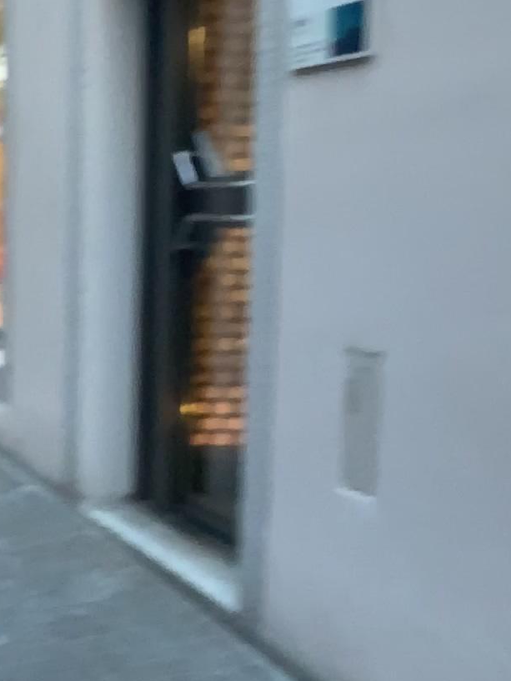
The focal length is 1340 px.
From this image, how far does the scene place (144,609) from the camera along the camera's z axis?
144 inches

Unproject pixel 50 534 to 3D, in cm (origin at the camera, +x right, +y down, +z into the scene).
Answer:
(-66, 63, 435)

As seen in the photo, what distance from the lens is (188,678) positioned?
3165 millimetres

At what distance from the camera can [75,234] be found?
464 centimetres

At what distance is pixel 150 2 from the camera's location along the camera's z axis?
4414mm

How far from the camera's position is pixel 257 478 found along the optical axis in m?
3.39

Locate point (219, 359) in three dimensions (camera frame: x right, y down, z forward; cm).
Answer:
(-12, 6, 435)

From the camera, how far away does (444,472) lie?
2.62 metres

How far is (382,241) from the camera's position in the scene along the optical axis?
282 cm

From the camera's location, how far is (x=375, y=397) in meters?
2.85

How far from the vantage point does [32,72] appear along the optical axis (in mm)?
4922
